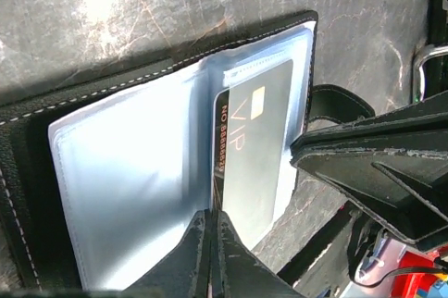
To line up with the thin credit card at pixel column 252, row 105, should the gripper head left or head right? Format: JSON
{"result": "right"}
To get the black stitched wallet at pixel column 9, row 129 to the horizontal middle of the wrist-camera image, which way does it need to be moved sideways? Format: JSON
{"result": "right"}
Seen from the camera, does the black stitched wallet at pixel column 9, row 129 have to move closer or farther to get over to the thin credit card at pixel column 252, row 105? Format: JSON
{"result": "farther"}
